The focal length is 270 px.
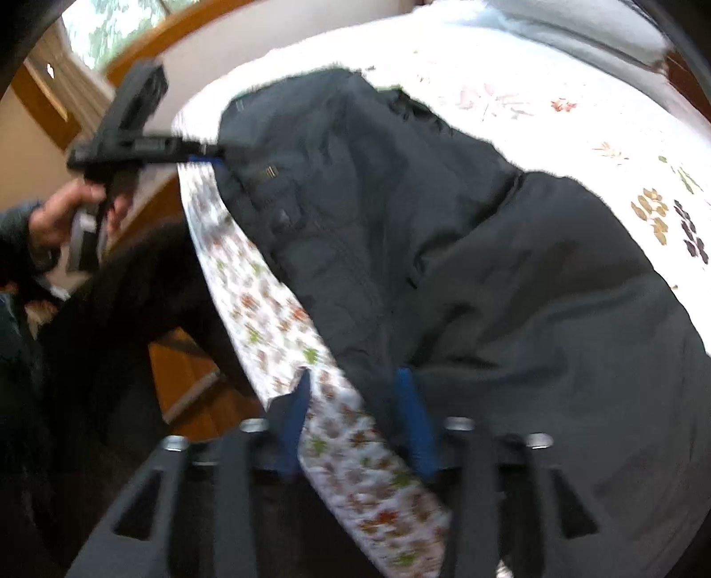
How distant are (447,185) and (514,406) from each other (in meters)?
0.149

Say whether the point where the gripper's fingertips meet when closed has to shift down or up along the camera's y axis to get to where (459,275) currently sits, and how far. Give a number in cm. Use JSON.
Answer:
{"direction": "up", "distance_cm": 5.3}

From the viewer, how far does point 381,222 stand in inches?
7.22

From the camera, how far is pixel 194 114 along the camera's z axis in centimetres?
51.3

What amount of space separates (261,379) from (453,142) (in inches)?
9.54

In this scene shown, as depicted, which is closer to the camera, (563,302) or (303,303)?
(563,302)

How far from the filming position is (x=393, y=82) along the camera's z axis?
35.6cm

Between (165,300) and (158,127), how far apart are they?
1.354 m

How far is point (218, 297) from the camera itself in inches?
9.61

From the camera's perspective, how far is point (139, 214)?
1.212 m

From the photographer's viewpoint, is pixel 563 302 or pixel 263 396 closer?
pixel 563 302

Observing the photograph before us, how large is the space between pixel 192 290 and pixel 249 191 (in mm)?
166

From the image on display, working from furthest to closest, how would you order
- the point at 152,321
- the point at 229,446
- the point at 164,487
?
the point at 152,321
the point at 229,446
the point at 164,487

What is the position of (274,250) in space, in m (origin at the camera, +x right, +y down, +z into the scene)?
(-0.066, -0.043, 0.216)

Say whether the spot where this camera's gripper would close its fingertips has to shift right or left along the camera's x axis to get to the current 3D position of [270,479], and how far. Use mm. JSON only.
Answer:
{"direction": "left", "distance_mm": 25}

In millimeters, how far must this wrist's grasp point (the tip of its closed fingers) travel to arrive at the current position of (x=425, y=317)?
54

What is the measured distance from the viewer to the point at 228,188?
0.272m

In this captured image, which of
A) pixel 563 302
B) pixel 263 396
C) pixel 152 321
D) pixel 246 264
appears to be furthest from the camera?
pixel 152 321

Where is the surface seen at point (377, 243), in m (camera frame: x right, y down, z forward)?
(0.015, -0.040, 0.183)

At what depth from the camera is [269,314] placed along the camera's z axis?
0.212 m

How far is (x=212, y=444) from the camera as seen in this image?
0.230 ft

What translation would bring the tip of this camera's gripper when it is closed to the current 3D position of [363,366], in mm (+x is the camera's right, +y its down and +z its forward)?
(4, 2, 35)

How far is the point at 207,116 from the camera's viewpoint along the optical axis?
46.0 cm

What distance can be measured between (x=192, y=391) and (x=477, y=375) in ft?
2.728

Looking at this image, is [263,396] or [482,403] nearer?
[482,403]

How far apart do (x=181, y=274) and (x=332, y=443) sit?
0.947 feet

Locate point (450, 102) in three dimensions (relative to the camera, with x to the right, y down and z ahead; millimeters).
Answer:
(132, -277, 288)
